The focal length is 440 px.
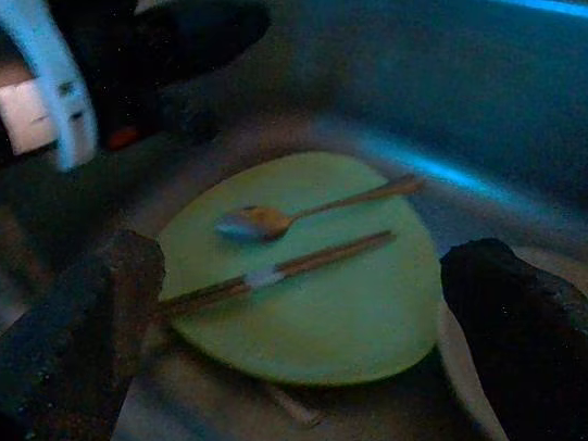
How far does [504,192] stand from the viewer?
14.98 inches

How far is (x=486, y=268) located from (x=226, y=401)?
0.782ft

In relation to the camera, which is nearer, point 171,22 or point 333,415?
point 171,22

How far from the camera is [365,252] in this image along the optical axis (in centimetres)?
34.9

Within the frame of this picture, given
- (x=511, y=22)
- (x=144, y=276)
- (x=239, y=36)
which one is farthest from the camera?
(x=511, y=22)

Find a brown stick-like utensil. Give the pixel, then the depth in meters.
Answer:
(275, 273), 0.327 meters

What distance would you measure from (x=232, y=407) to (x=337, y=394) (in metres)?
0.068

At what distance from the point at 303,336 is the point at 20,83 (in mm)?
228

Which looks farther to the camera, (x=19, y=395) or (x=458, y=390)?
(x=458, y=390)

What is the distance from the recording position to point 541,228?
1.182ft

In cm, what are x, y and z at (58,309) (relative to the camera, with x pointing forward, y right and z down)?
(6.6, -3.7, 1.4)

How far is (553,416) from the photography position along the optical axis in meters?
0.070

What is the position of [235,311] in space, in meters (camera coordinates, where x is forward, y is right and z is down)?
(0.310, -0.042, 0.064)

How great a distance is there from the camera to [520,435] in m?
0.079

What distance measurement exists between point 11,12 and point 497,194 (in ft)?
1.204

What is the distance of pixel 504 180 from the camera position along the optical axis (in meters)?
0.381

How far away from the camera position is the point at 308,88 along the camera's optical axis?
424 millimetres

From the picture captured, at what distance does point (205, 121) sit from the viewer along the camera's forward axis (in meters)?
0.181

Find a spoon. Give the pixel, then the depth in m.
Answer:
[269, 222], 0.354 m
